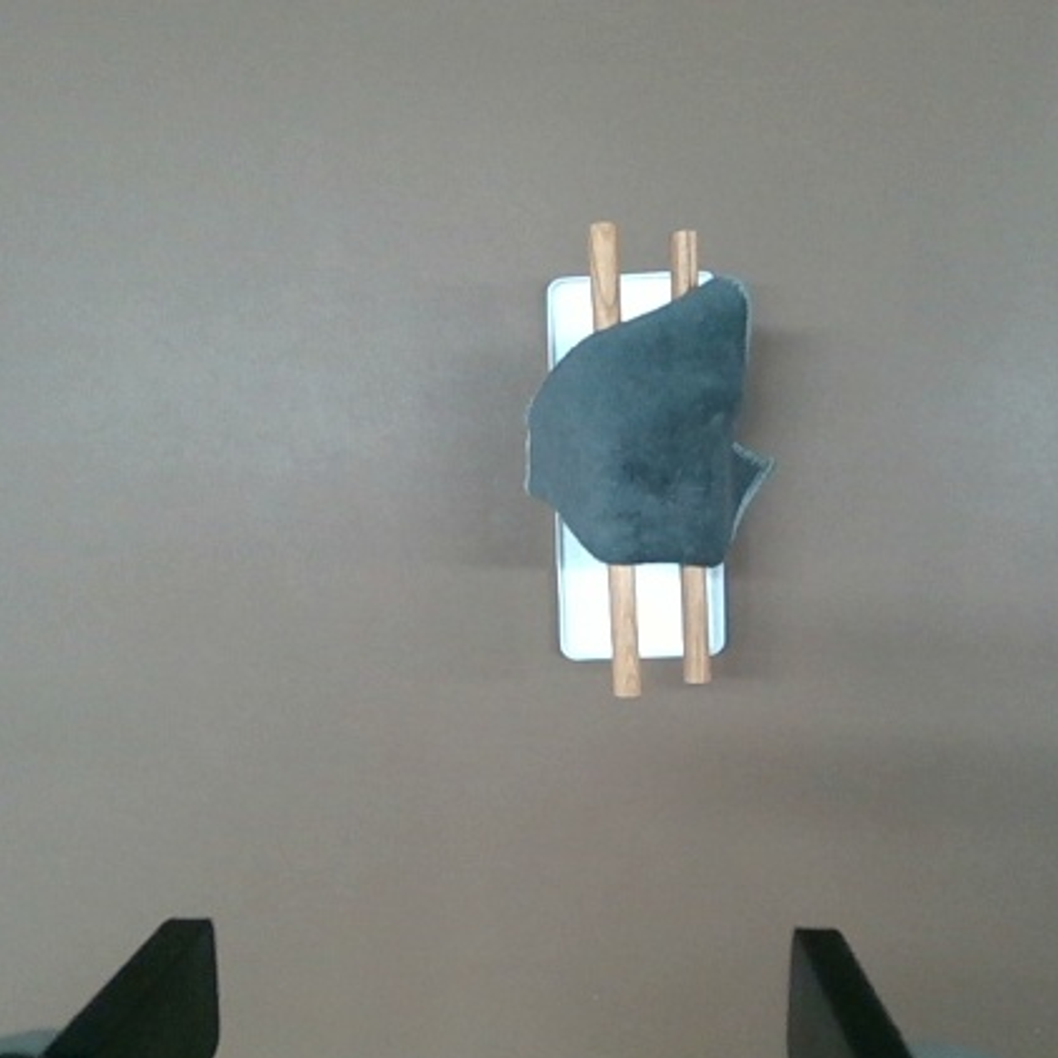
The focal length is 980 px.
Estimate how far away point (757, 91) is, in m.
0.60
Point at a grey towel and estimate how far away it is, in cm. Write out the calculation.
Location: (637, 458)
Edge pixels: (627, 322), (663, 560)
Apparent size = √((663 − 627)² + (560 − 322)²) = 241 px
Physical size ≈ 12.1 cm
Depth = focal length × physical size ÷ apparent size = 980 × 12.1 ÷ 241 = 49.2 cm
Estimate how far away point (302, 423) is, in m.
0.63
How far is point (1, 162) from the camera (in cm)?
61.9
